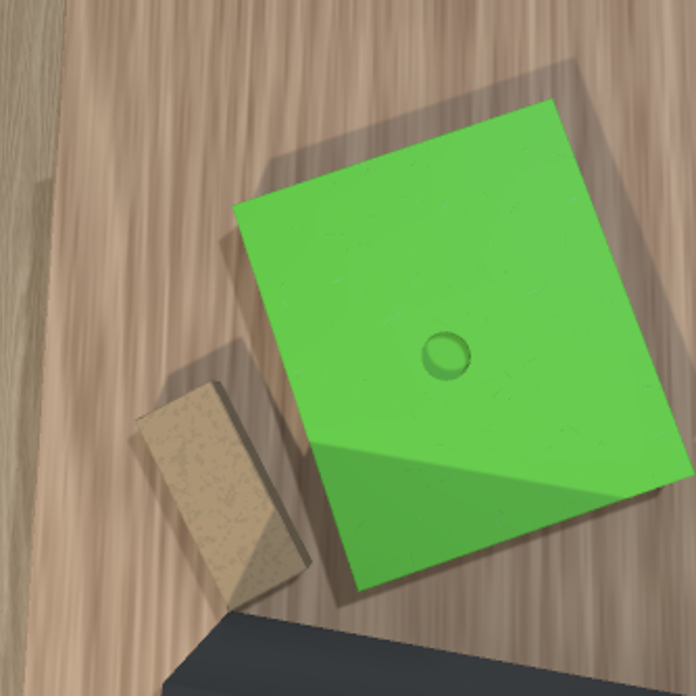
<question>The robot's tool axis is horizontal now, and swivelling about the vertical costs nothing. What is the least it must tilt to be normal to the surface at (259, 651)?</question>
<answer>0 degrees</answer>
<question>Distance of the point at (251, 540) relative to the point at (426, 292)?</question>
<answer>4.9 inches</answer>
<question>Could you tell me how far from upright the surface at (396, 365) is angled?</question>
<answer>90 degrees</answer>
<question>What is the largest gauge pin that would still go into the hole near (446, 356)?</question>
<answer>0.8 inches</answer>
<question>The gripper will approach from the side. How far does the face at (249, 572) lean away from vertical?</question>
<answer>90 degrees</answer>
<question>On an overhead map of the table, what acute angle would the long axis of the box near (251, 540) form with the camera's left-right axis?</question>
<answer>62 degrees</answer>
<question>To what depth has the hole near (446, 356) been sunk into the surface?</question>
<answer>0.2 inches</answer>
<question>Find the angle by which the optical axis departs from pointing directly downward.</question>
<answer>6 degrees</answer>
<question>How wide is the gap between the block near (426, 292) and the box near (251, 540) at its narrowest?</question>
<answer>0.7 inches</answer>
